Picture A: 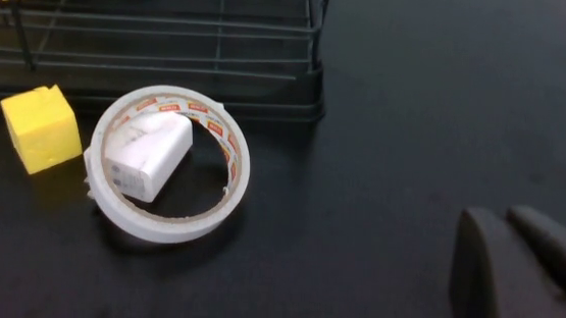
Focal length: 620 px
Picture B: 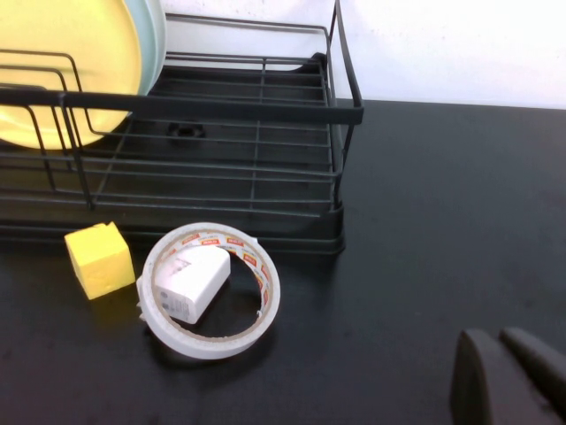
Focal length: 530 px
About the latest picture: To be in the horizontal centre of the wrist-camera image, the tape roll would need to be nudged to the right.
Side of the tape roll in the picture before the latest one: left.
